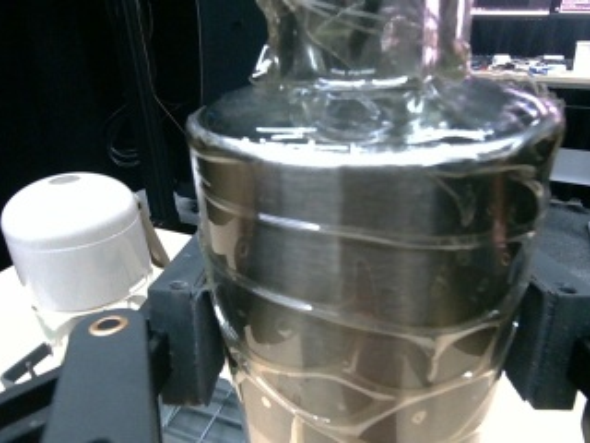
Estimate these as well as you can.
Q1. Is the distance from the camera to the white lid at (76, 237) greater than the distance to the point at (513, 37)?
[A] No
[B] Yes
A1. [A]

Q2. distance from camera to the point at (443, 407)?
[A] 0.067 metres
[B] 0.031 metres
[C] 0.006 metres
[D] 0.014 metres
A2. [A]

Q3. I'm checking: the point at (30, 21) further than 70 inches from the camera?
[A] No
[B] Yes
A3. [A]

